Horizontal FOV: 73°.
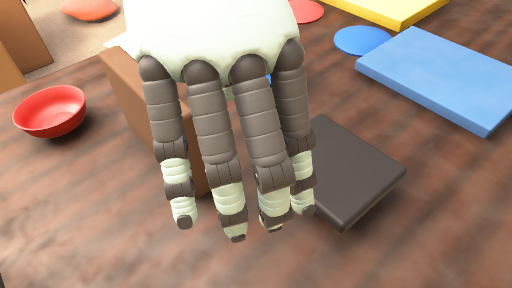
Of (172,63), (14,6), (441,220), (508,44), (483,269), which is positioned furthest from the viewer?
(14,6)

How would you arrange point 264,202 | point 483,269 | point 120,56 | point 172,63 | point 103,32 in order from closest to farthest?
1. point 172,63
2. point 264,202
3. point 483,269
4. point 120,56
5. point 103,32

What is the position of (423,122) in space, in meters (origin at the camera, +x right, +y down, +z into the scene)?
(0.238, -0.031, 0.494)

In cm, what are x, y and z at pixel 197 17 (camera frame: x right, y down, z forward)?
(-2.4, -5.3, 14.4)

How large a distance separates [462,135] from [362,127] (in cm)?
13.2

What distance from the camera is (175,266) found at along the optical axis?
1.202 ft

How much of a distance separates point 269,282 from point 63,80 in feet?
1.678

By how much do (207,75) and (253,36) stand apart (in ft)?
0.084

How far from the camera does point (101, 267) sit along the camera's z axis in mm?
370

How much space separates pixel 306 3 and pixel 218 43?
67.9 cm

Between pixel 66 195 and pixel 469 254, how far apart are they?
469 mm

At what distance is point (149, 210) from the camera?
41.7cm

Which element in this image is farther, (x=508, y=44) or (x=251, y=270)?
(x=508, y=44)

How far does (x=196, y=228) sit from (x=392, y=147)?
0.275 meters

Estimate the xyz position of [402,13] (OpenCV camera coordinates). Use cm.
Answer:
(28.1, -25.0, 66.5)

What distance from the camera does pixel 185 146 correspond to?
0.163 m

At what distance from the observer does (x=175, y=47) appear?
0.473ft

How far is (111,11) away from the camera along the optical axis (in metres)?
2.459

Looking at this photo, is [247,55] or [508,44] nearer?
[247,55]

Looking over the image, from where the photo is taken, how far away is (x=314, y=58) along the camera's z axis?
620 millimetres

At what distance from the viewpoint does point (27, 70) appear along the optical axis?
2032 millimetres

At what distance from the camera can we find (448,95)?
0.497 metres

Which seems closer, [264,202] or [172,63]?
[172,63]
